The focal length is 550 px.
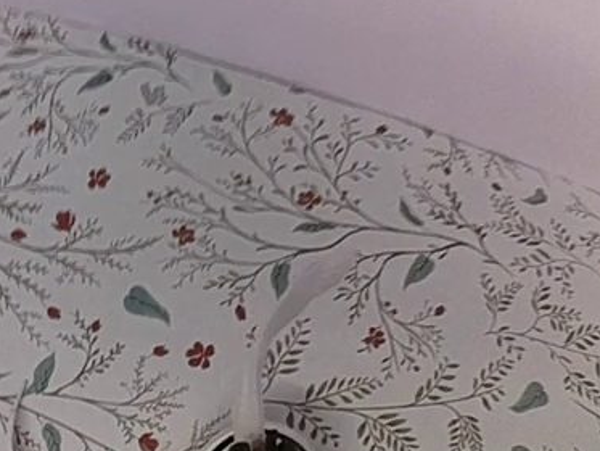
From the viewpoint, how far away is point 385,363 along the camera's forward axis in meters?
0.332

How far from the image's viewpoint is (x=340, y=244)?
0.369 m

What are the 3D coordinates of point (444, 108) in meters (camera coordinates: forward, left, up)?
(0.420, -0.116, 0.091)

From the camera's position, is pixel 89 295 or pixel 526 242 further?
pixel 526 242

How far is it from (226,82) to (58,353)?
24.4cm

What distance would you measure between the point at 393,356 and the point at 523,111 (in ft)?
0.706

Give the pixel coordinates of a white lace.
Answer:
(309, 282)

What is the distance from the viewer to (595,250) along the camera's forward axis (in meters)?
0.408

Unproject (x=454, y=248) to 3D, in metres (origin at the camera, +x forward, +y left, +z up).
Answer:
(0.384, -0.111, -0.018)

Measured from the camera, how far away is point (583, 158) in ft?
1.376

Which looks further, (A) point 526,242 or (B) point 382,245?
(A) point 526,242

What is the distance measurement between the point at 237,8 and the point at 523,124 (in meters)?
0.243

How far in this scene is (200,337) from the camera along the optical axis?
1.046ft

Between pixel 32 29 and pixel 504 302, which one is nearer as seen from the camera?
pixel 504 302

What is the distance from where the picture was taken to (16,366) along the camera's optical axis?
0.286 metres

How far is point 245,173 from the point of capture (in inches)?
15.09

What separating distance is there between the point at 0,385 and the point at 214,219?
173 mm

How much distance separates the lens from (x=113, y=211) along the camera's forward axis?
34.9 centimetres
